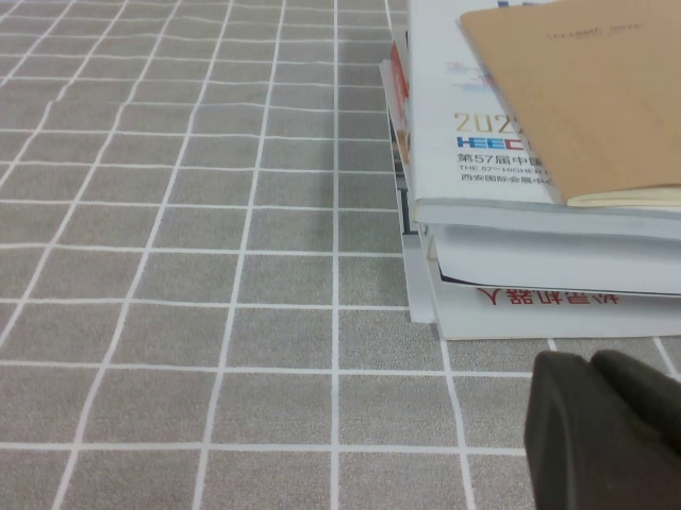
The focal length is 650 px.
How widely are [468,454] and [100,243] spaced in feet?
0.72

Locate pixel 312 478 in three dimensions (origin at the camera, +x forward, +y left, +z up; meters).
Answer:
(0.238, 0.011, -0.080)

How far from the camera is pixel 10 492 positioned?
240 millimetres

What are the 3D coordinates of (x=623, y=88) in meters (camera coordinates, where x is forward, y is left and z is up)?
(0.303, -0.130, 0.080)

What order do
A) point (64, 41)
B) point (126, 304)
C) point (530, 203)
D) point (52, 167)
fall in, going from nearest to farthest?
1. point (530, 203)
2. point (126, 304)
3. point (52, 167)
4. point (64, 41)

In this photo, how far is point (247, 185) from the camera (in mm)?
383

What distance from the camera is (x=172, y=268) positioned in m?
0.33

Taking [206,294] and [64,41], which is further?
[64,41]

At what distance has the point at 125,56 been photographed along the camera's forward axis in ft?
1.71

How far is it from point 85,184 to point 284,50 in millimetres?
210

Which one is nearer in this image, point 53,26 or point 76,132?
point 76,132

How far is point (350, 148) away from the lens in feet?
1.35

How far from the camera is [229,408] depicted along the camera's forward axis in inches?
10.35

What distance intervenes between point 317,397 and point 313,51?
1.109 feet

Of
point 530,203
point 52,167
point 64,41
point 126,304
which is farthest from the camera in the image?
point 64,41

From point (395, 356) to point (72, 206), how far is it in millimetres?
213

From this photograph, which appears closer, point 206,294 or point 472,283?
point 472,283

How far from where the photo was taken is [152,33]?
55.6 centimetres

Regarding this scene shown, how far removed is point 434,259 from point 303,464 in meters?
0.11

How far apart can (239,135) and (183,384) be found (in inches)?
8.10

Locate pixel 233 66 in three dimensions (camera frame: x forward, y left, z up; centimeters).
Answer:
(50.3, 8.5, 15.1)

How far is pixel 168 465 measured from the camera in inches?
9.62

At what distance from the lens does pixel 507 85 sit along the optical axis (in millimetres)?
317
